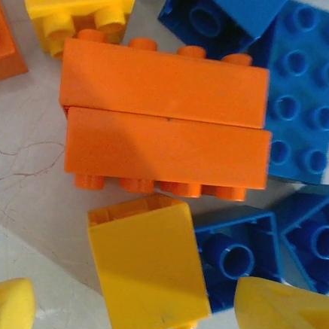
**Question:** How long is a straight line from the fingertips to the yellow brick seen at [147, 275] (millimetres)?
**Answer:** 9

